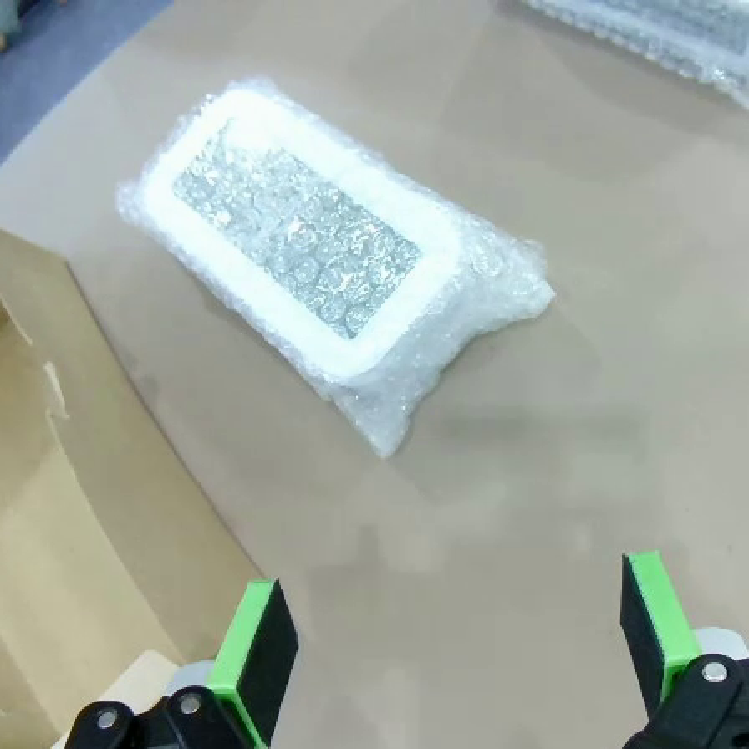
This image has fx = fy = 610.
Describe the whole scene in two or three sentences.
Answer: A white-rimmed rectangular item wrapped in bubble wrap lies on a beige-brown surface, with part of another bubble-wrapped item at the top right. An open cardboard box stands at the left. Two green and black gripper jaws reach in from the bottom edge.
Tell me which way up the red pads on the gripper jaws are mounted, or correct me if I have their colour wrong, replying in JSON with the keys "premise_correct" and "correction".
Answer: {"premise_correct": false, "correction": "The gripper jaws are bright green and black, not red."}
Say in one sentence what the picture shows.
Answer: The picture shows a gripper's open jaws near a bubble-wrapped rectangular item on a brownish surface, beside an open cardboard box.
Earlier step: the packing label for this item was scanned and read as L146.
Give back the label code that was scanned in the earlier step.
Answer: L146
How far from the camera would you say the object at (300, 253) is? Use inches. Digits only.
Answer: 8.3
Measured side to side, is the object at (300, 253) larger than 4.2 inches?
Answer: no
